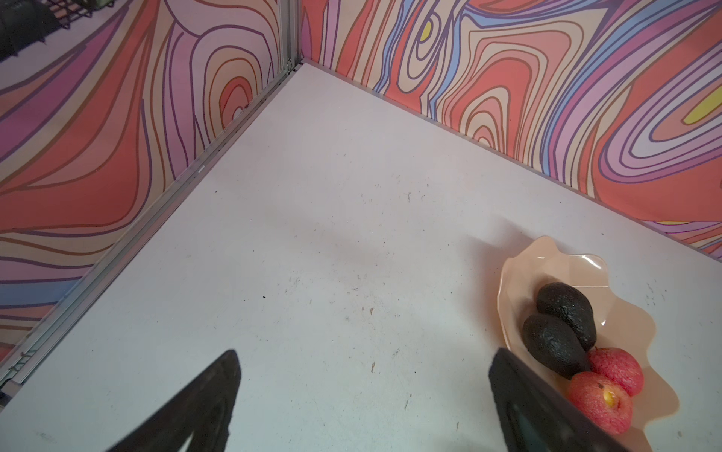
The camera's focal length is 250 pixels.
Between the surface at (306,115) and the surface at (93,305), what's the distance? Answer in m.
0.399 m
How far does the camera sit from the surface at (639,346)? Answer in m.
0.368 m
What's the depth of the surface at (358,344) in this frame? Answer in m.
0.327 m
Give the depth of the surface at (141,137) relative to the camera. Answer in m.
0.337 m
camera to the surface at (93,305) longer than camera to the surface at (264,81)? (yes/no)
no
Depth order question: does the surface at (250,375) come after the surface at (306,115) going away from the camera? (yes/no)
no
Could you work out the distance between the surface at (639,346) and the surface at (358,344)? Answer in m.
0.413 m
